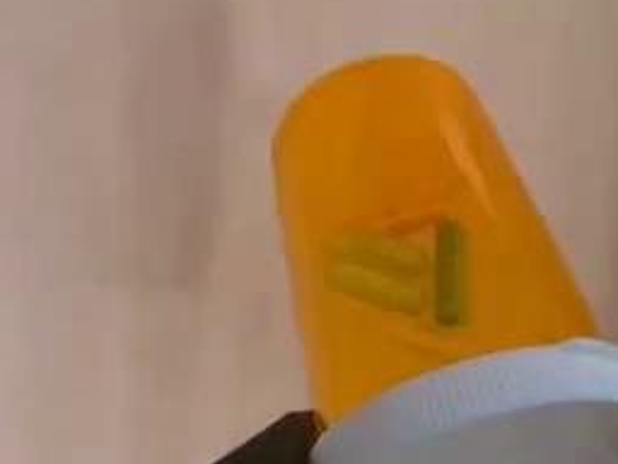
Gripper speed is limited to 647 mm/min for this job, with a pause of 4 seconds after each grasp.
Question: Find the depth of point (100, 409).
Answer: 0.203 m

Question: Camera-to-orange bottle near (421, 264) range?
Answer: 0.095 m

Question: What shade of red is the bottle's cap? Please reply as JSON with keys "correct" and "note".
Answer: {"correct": false, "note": "The cap is not red; it is white."}

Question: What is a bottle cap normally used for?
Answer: It closes a bottle so the contents stay inside.

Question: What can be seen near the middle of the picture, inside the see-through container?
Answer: There are a few small, yellowish-green, capsule-like pieces.

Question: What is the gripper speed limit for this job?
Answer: 647 mm/min

